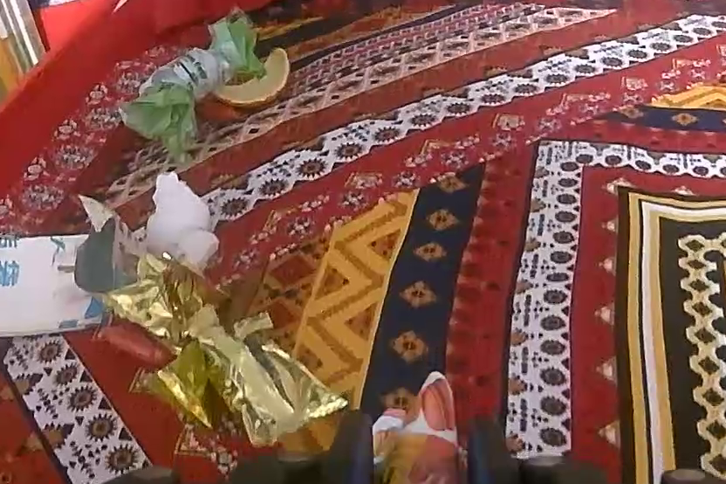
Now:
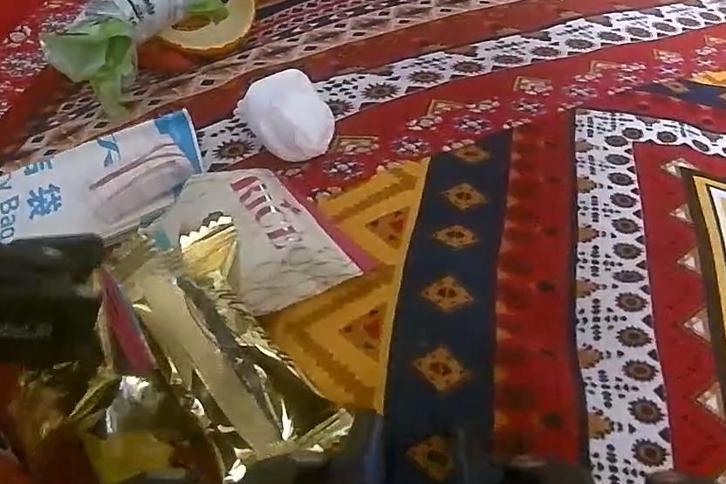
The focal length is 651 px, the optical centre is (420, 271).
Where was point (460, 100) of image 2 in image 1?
[448, 138]
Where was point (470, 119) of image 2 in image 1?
[454, 155]
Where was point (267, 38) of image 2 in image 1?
[301, 89]
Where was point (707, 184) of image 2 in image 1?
[640, 199]
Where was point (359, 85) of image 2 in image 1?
[371, 129]
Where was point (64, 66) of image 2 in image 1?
[138, 126]
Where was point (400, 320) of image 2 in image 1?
[384, 314]
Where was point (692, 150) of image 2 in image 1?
[633, 170]
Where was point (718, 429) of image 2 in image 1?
[610, 391]
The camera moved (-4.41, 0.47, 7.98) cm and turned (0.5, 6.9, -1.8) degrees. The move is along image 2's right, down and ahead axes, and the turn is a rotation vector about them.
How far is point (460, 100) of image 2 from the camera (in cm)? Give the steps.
Same point in image 1: (448, 138)
Lens distortion: small
Corrected for the turn = (448, 138) rotated by (-0.5, -6.9, 1.8) degrees = (374, 143)
Disparity in x = 374 - 460 = -86 px
Pixels from centre = 374 - 420 = -46 px
Depth = (focal length * move right - pixels from centre * move ahead) / disparity = (651 * (-4.41) - (-46) * 7.98) / (-86) = (-2870.91 - (-367.08)) / (-86) = -2503.83 / (-86) = 29.1 cm
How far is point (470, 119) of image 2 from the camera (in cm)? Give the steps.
Same point in image 1: (454, 155)
Lens distortion: small
Corrected for the turn = (454, 155) rotated by (-0.5, -6.9, 1.8) degrees = (379, 161)
Disparity in x = 379 - 470 = -91 px
Pixels from centre = 379 - 420 = -41 px
Depth = (focal length * move right - pixels from centre * move ahead) / disparity = (651 * (-4.41) - (-41) * 7.98) / (-91) = (-2870.91 - (-327.18)) / (-91) = -2543.73 / (-91) = 28.0 cm
